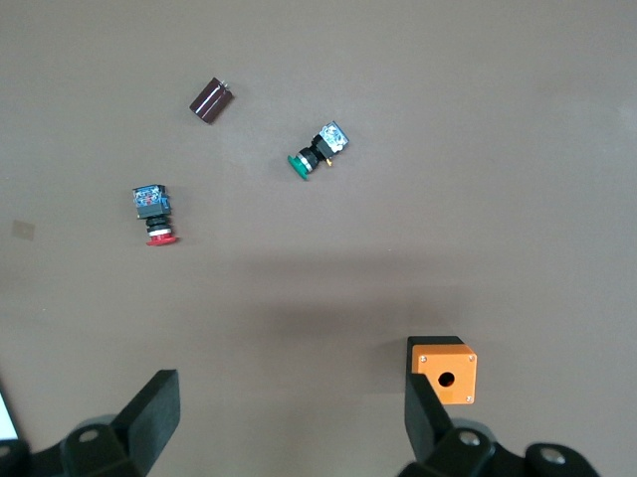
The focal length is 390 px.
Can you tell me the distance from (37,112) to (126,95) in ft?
0.41

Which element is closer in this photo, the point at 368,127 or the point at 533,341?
the point at 368,127

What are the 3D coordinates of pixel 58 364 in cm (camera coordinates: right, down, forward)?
(-38.8, 18.4, 56.3)

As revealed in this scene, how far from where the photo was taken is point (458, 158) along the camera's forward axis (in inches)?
20.69

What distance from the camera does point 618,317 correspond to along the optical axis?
0.56m

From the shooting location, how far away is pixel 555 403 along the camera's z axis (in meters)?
0.58

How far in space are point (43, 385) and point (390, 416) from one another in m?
0.52

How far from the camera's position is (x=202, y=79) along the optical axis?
50.7 cm

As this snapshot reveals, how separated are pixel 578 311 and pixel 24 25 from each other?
0.85 meters

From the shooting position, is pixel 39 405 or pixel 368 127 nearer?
pixel 368 127

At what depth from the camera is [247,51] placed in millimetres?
502

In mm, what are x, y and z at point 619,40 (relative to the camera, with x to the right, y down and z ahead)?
(394, -265, 506)

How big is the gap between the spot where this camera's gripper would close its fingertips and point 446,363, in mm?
397

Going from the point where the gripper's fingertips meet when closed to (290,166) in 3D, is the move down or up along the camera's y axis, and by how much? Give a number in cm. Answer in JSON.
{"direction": "up", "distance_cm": 16.0}

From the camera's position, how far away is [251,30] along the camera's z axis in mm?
498

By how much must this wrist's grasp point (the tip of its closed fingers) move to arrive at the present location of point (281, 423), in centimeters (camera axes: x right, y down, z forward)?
(-5.0, 21.9, 41.7)

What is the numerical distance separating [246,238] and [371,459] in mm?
392

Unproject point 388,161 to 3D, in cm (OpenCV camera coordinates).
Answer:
(9.2, -10.7, 52.5)

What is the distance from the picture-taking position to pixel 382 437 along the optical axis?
0.59 metres

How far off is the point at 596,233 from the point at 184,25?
2.074 feet

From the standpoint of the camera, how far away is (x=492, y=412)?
58.2 centimetres

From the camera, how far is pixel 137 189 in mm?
505

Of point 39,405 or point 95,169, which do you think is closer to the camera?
point 95,169

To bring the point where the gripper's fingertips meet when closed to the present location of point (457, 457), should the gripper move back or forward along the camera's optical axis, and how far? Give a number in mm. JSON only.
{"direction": "back", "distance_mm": 67}

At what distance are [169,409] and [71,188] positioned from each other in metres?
0.50
